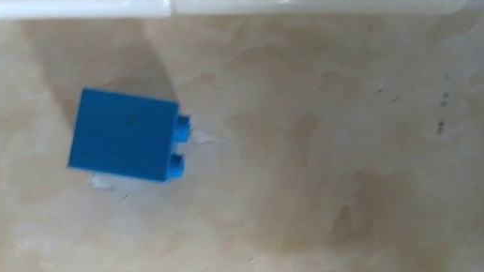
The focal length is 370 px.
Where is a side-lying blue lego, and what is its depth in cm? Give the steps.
Location: (128, 135)
Endpoints: (75, 127), (176, 144)
Size in the image = sqrt((176 - 75)^2 + (144 - 127)^2) = 102 px
Real size: about 3.9 cm
Depth = focal length * real size / size in the image = 370 * 3.9 / 102 = 14.1 cm
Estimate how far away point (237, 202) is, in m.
0.17
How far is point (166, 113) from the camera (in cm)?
14.2
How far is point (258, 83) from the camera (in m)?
0.18
